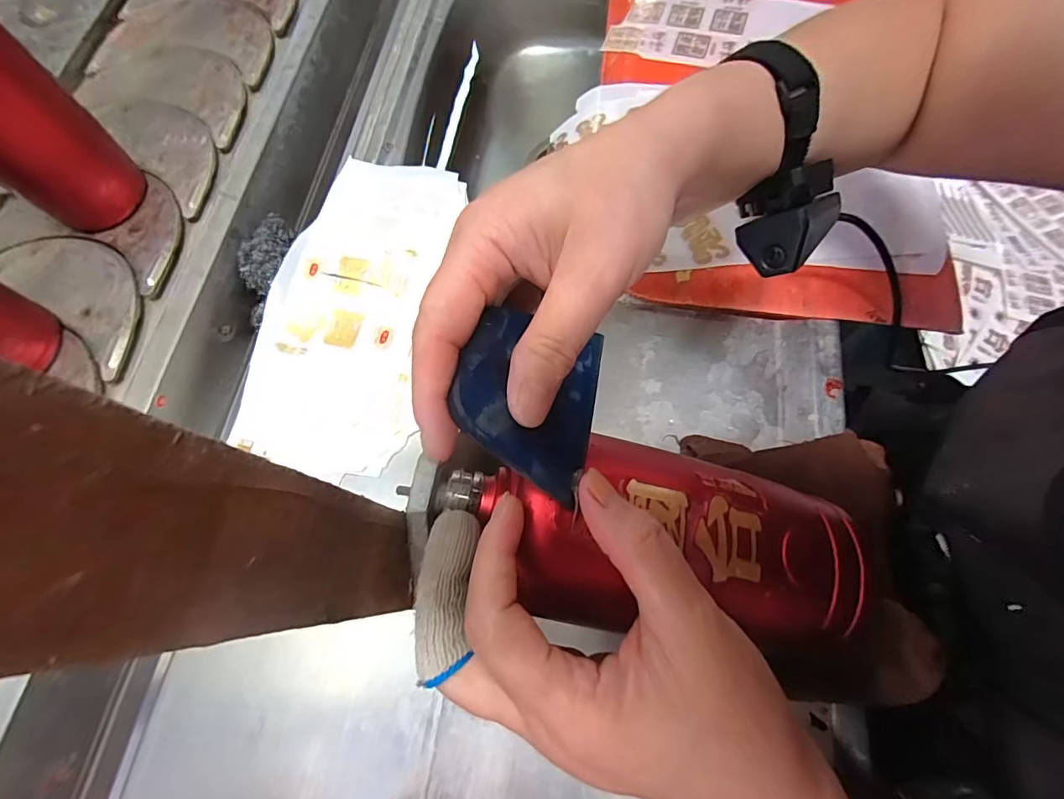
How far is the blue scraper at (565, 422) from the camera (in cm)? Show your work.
Edge pixels: (601, 334), (555, 501)
Actual size ≈ 6.7 cm
Size in pixels = sqrt((601 - 555)^2 + (501 - 334)^2) = 173 px
Focal length ≈ 480 px
Depth = focal length * actual size / size in pixels = 480 * 6.7 / 173 = 18.6 cm
